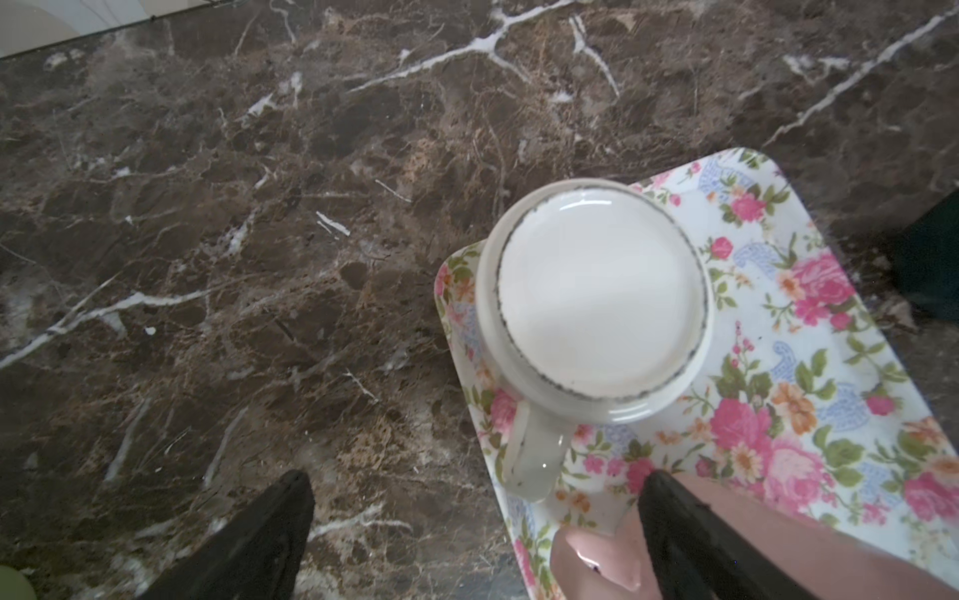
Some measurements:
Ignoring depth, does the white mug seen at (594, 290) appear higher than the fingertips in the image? Yes.
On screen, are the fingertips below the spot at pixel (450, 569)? No.
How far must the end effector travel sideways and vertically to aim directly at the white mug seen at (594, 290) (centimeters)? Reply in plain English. 4.1 cm to the right and 4.1 cm up in the gripper's frame.
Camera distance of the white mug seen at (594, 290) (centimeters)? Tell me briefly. I'd say 11.1 cm.
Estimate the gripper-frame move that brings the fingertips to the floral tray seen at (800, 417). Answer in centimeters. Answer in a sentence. Go 17.5 cm to the right, 4.4 cm down and 6.9 cm forward.
